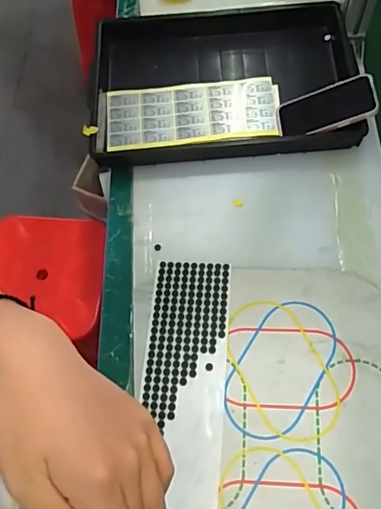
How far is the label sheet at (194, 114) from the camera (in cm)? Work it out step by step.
Edges: (105, 122), (279, 105)
Real size ≈ 28.9 cm
Apparent size = √((279 - 105)² + (122 - 105)²) = 175 px
Focal length ≈ 470 px
Depth = focal length · real size / apparent size = 470 · 28.9 / 175 = 77.6 cm
